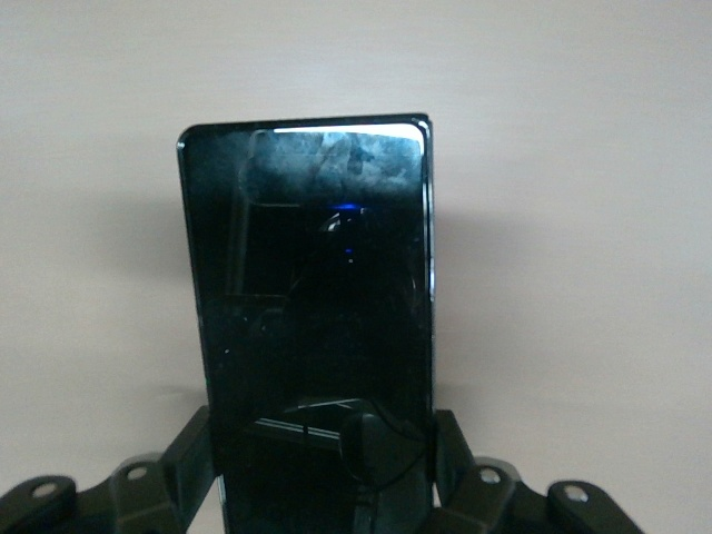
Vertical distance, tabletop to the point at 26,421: 0 cm
